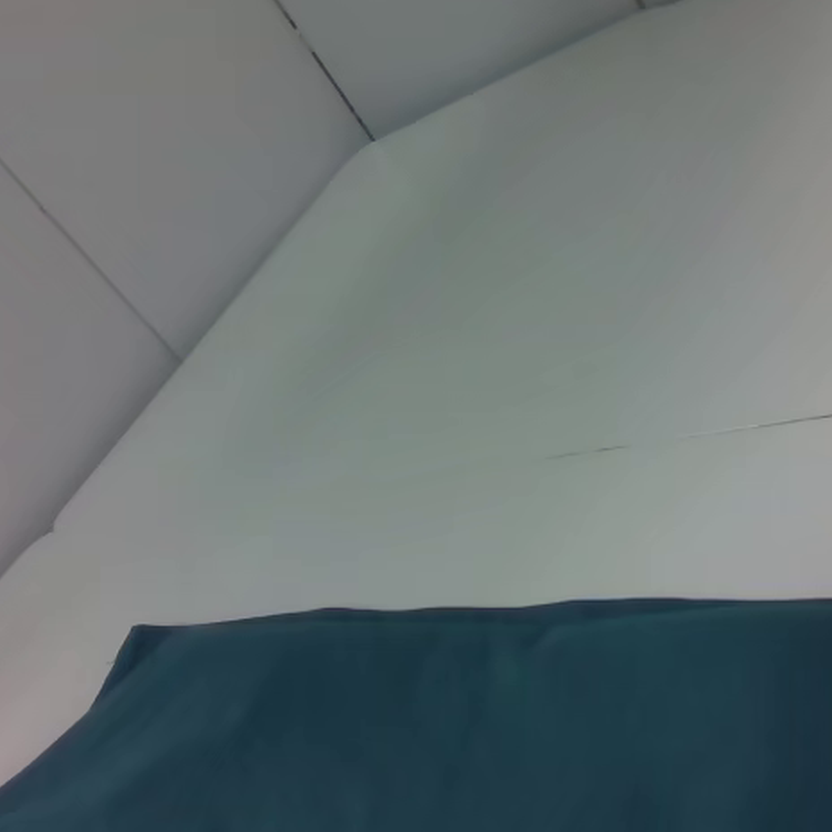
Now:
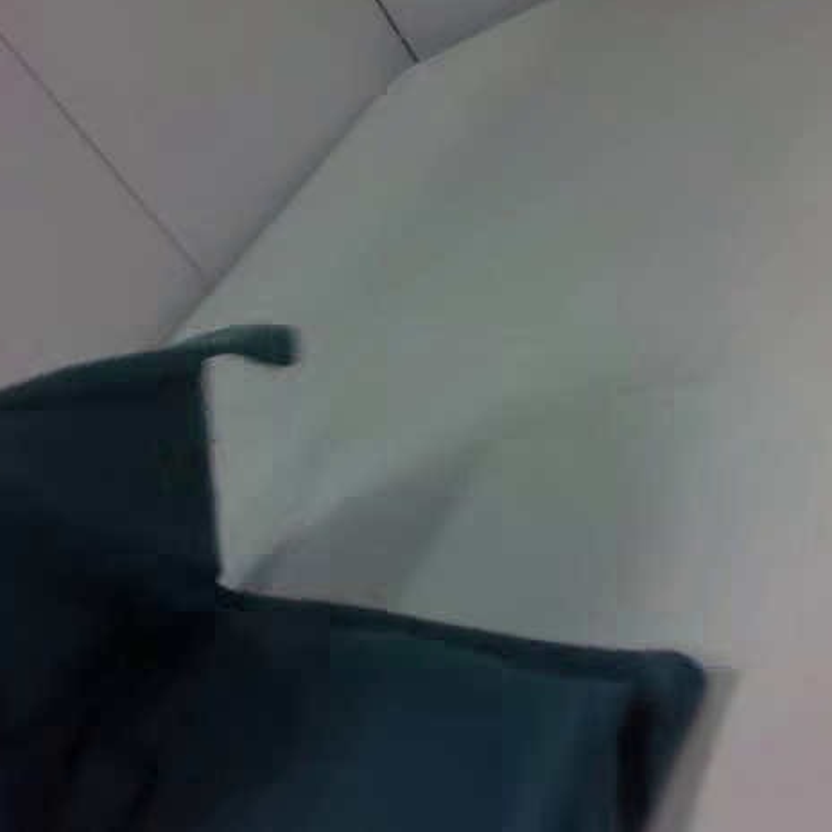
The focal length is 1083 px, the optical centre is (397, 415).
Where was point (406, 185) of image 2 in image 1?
[363, 262]
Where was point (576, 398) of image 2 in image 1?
[522, 468]
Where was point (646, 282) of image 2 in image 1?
[583, 355]
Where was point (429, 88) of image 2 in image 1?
[384, 167]
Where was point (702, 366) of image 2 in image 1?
[633, 435]
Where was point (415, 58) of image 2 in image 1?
[370, 136]
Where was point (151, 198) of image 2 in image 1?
[120, 281]
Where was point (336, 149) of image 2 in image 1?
[297, 226]
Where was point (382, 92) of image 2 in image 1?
[340, 170]
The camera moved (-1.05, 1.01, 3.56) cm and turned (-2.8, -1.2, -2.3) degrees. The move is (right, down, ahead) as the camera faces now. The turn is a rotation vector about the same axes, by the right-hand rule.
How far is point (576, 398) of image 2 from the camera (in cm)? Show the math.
In image 1: (522, 468)
Lens distortion: small
Corrected for the turn = (522, 468) rotated by (2.8, 1.2, 2.3) degrees = (544, 421)
Shift in x = 544 − 576 = -32 px
Pixels from centre = 544 − 397 = 147 px
Depth = (focal length × move right − pixels from centre × move ahead) / shift = (1083 × (-1.05) − 147 × 3.56) / (-32) = (-1137.15 − 523.32) / (-32) = -1660.47 / (-32) = 51.9 cm
